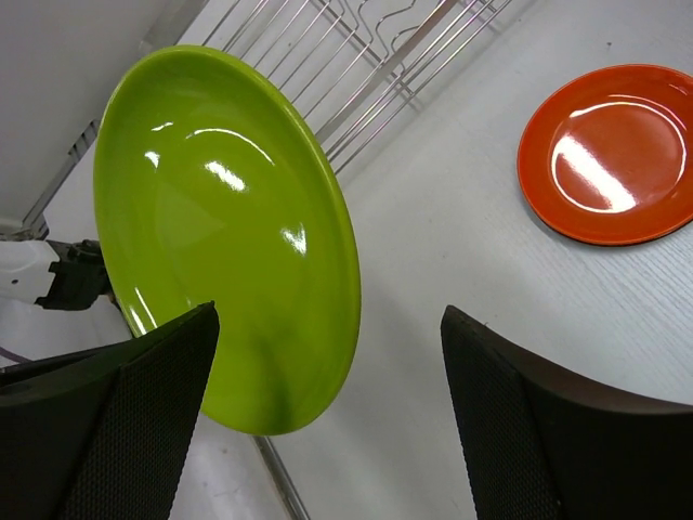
Prompt: To line up with the rack at (352, 62), should the gripper head left or head right?
Response: Right

Prompt: From the camera's view, to reach the rack at (352, 62), which way must the orange plate at (604, 163) travel horizontally?
Response: Left

Prompt: Would you say the green plate at (220, 203) sits to the left of the claw?
Response: Yep

Prompt: From the camera's point of view, does the green plate at (220, 203) need to move closer or farther to get to the orange plate at (604, 163)?
Response: Farther

Prompt: From the orange plate at (604, 163), which vertical direction in the image leads to the rack at (352, 62)? Say up or down.
Response: Up

